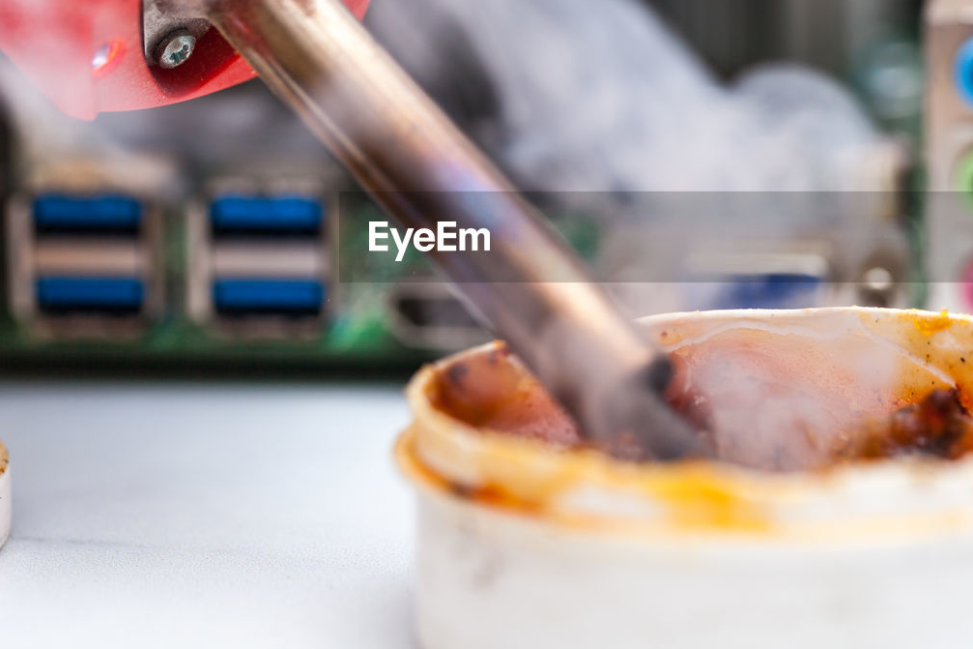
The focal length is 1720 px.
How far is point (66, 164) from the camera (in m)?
0.172
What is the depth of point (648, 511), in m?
0.073
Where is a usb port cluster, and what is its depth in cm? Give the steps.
Position in the image: (84, 261)
Edges: (8, 224), (160, 297)
Apparent size = sqrt((160 - 8)**2 + (297 - 224)**2) = 169 px
True size ~ 1.7 cm
Depth = focal length * true size / apparent size = 1720 * 1.7 / 169 = 17.3 cm
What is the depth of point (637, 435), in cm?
8.3
